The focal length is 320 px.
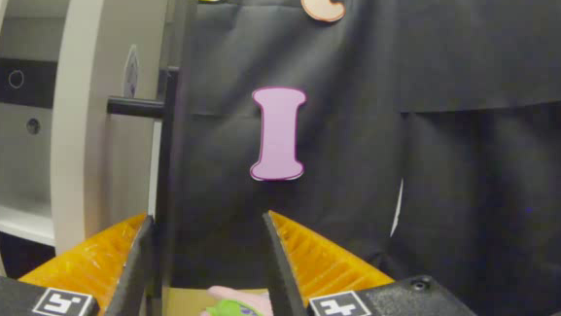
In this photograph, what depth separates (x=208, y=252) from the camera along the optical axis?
0.446 m

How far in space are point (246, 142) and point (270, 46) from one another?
15.4 centimetres

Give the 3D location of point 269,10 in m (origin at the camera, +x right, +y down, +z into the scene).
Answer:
(-0.007, -0.231, 0.389)

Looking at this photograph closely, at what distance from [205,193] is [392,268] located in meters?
0.357

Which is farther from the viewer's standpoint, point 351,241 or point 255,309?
point 351,241

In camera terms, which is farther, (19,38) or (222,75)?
(222,75)

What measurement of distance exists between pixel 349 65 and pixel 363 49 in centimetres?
3.9

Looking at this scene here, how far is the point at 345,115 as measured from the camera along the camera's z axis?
1.472 ft

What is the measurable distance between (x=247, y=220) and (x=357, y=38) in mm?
343

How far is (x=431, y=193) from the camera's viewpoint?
44.2 cm

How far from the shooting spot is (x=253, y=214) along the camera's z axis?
17.58 inches

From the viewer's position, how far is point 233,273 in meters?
0.463

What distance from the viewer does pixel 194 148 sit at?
402 millimetres

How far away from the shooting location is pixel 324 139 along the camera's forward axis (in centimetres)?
44.8

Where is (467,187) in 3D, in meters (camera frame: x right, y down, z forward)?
(0.269, 0.061, 0.388)

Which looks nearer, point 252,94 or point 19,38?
point 19,38

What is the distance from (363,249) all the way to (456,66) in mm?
348

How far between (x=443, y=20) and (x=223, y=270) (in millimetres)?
526

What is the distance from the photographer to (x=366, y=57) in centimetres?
43.9

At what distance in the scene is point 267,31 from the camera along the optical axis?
0.395 meters

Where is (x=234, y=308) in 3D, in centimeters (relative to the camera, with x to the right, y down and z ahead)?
(-3.3, 16.7, 26.9)
